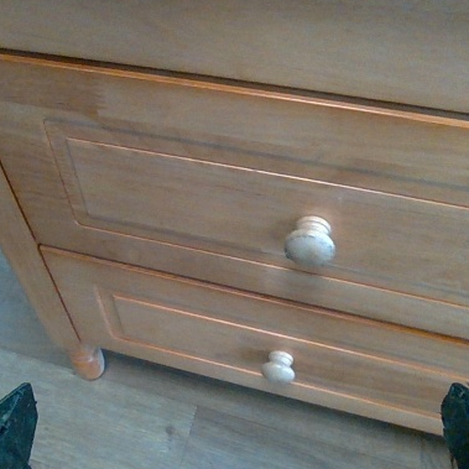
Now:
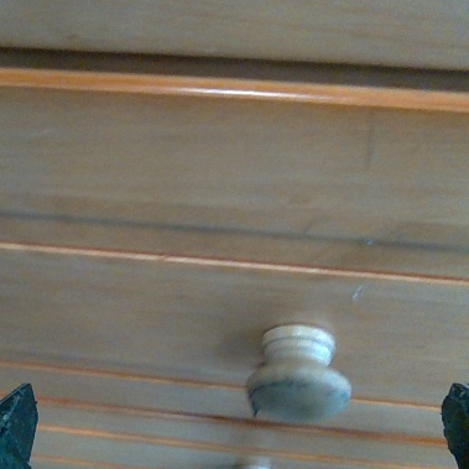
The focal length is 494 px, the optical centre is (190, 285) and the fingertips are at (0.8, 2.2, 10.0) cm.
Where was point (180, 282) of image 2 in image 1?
[260, 185]
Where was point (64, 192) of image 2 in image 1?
[222, 134]
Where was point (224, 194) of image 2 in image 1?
[285, 140]
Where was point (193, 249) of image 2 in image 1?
[269, 167]
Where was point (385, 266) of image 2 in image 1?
[352, 182]
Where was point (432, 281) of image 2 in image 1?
[374, 192]
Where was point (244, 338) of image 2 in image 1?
[287, 224]
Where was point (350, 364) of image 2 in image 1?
[338, 245]
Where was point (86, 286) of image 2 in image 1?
[219, 184]
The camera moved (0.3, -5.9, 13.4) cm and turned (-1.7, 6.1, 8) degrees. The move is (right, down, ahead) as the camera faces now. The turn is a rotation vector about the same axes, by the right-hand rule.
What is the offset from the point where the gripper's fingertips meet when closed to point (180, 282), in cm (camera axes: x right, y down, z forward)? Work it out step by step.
Match in image 1: (260, 185)
Lens distortion: small
Corrected for the turn = (260, 185) rotated by (1.7, -6.1, -8) degrees = (192, 165)
Parallax in y = 165 - 282 = -117 px
Pixels from centre = 165 - 285 = -120 px
Depth = (focal length * move down - pixels from centre * move ahead) / parallax = (494 * (-5.9) - (-120) * 13.4) / (-117) = (-2914.6 - (-1608)) / (-117) = -1306.6 / (-117) = 11.2 cm
Right of the camera = (x - centre x) * depth / focal length = (180 - 190) * 11.2 / 494 = -0.2 cm
Down from the camera = (y - centre y) * depth / focal length = (282 - 285) * 11.2 / 494 = -0.1 cm
From the fingertips = (right, down, depth) - fingertips = (-0.2, -0.1, 11.2) - (0.8, 2.2, 10.0) = (-1.0, -2.3, 1.2) cm
Between the fingers? no
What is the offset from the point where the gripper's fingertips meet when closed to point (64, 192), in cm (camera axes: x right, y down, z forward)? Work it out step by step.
Match in image 1: (222, 134)
Lens distortion: small
Corrected for the turn = (222, 134) rotated by (1.7, -6.1, -8) degrees = (147, 118)
Parallax in x = 147 - 64 = 83 px
Pixels from centre = 147 - 190 = -43 px
Depth = (focal length * move right - pixels from centre * move ahead) / parallax = (494 * 0.3 - (-43) * 13.4) / 83 = (148.2 - (-576.2)) / 83 = 724.4 / 83 = 8.7 cm
Right of the camera = (x - centre x) * depth / focal length = (64 - 190) * 8.7 / 494 = -2.2 cm
Down from the camera = (y - centre y) * depth / focal length = (192 - 285) * 8.7 / 494 = -1.6 cm
From the fingertips = (right, down, depth) - fingertips = (-2.2, -1.6, 8.7) - (0.8, 2.2, 10.0) = (-3.0, -3.8, -1.3) cm
Between the fingers? no
